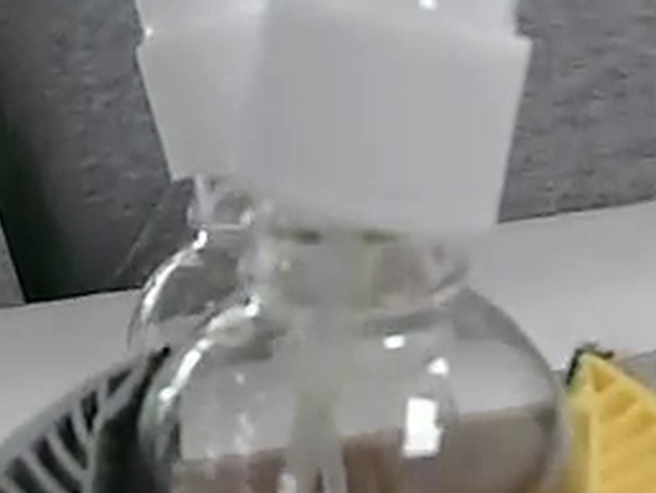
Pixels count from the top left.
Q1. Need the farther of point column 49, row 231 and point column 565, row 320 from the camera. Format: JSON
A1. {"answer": "point column 49, row 231"}

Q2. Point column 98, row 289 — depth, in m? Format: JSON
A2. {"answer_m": 0.412}

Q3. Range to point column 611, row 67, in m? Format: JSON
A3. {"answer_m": 0.366}

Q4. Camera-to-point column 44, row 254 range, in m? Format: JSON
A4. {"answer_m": 0.415}

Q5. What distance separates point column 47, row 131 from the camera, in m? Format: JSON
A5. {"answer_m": 0.391}

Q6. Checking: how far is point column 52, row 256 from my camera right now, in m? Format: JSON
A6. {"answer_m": 0.414}

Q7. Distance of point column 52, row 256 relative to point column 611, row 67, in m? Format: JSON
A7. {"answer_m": 0.205}

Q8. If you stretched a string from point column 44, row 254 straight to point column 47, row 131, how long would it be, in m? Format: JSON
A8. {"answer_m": 0.049}

